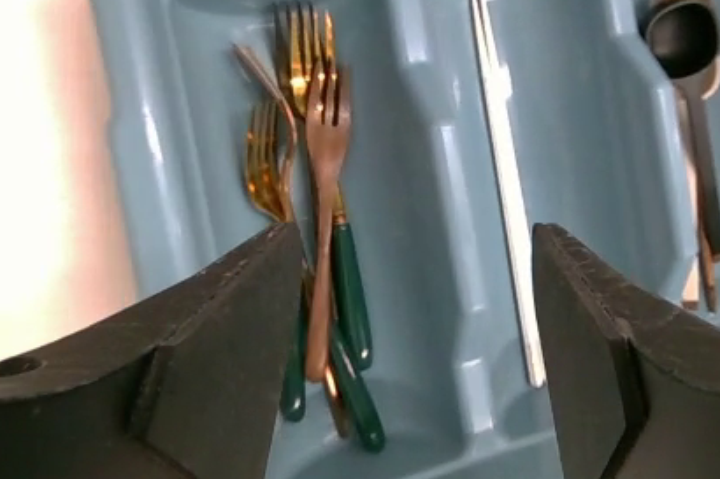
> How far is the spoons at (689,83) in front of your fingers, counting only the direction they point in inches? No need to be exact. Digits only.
8
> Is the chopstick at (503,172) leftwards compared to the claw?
No
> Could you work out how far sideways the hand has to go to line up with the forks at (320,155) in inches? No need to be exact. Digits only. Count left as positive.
2
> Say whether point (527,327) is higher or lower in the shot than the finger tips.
Lower
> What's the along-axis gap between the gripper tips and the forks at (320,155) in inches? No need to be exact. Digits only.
6
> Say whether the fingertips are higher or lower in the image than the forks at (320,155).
Lower
